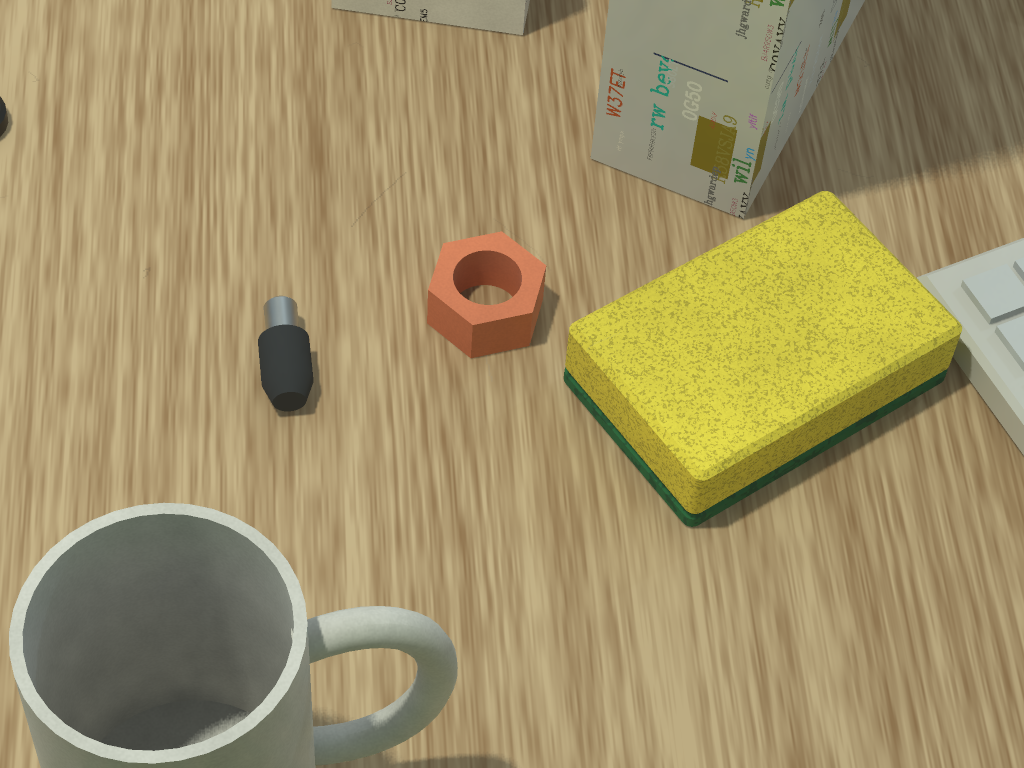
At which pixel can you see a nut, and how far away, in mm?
(490,269), 669 mm

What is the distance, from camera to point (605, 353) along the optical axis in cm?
62.9

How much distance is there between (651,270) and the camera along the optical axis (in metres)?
0.68

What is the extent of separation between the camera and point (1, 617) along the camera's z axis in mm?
601

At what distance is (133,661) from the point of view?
0.56 m

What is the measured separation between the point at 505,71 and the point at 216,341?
14.4 centimetres

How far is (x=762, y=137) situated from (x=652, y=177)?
0.05 m

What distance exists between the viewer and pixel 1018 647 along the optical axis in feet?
2.00

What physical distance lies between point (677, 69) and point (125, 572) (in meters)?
0.24

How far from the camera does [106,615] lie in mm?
535

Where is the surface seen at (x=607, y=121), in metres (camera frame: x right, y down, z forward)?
(0.030, -0.083, 0.690)

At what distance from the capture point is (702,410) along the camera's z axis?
2.030 feet

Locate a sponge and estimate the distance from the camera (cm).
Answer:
(759,355), 63.1 cm

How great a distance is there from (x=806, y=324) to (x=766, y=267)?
2.3 cm

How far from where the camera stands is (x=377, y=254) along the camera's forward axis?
0.68m

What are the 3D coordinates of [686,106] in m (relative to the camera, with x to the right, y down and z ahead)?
(0.053, -0.085, 0.668)

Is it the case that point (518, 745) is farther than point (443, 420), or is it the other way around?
point (443, 420)

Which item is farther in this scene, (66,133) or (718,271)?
(66,133)

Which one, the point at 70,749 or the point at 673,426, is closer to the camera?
the point at 70,749
